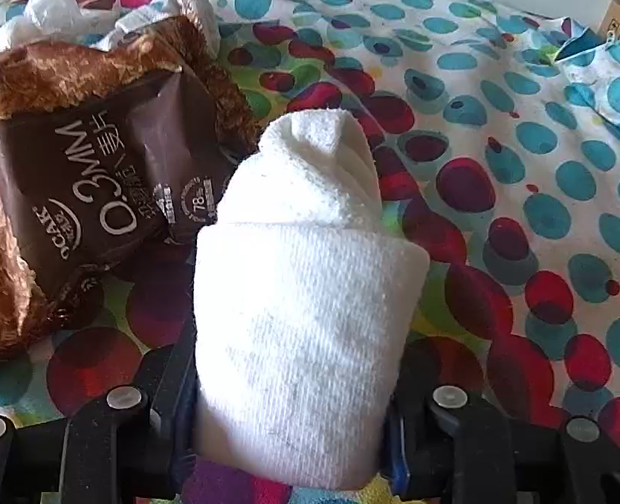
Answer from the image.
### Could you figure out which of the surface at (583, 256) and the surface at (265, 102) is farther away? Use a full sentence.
Between the surface at (583, 256) and the surface at (265, 102), the one lying at greater depth is the surface at (265, 102).

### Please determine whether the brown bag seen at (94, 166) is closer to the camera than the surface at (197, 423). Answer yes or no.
no

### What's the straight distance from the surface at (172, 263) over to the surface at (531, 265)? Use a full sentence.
The real-world distance between the surface at (172, 263) and the surface at (531, 265) is approximately 13.7 cm.

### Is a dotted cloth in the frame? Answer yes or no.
yes

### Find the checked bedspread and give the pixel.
There isn't a checked bedspread in this view.

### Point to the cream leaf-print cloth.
I don't see a cream leaf-print cloth.

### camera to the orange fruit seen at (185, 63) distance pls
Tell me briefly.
The camera can't see the orange fruit from here.

